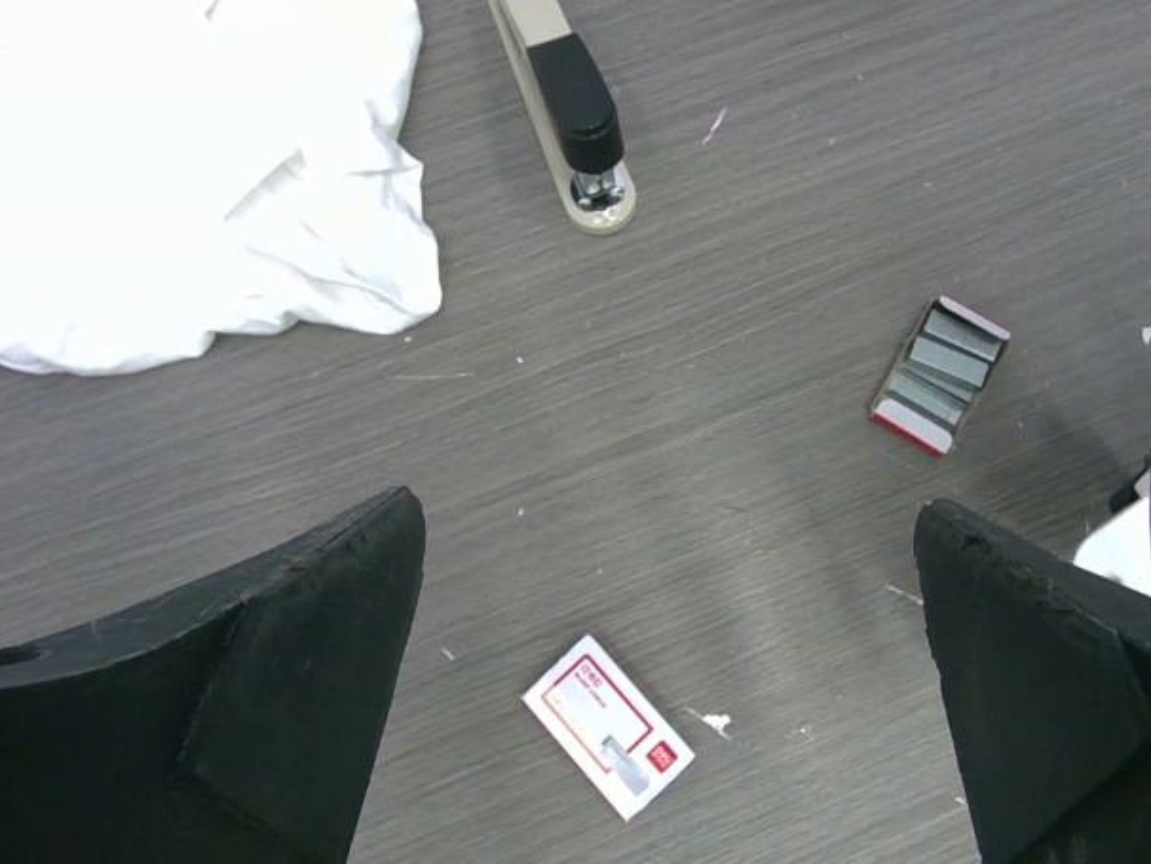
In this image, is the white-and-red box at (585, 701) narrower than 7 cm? Yes.
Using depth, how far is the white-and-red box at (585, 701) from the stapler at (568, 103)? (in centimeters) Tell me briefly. Roughly 25.5 cm in a straight line.
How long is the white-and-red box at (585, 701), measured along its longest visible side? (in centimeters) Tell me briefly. I'd put the white-and-red box at (585, 701) at 6.6 cm.
